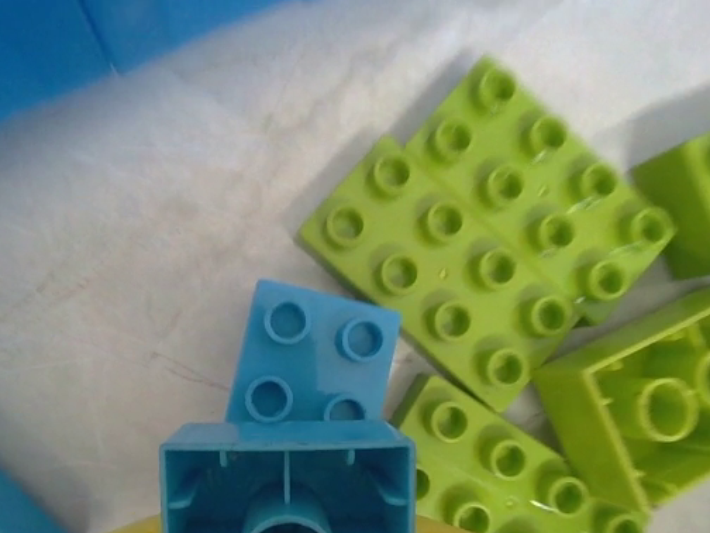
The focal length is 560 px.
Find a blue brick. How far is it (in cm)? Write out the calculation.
Position in the image: (316, 356)
Edges: (243, 349), (386, 380)
Size in the image = sqrt((386 - 243)^2 + (380 - 349)^2) = 146 px
Real size: about 3.0 cm
Distance = focal length * real size / size in the image = 560 * 3.0 / 146 = 11.5 cm
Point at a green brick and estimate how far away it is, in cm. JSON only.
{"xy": [495, 482], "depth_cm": 12.7}
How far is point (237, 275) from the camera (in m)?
0.133
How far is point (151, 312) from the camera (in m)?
0.131
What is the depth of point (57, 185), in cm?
13.0
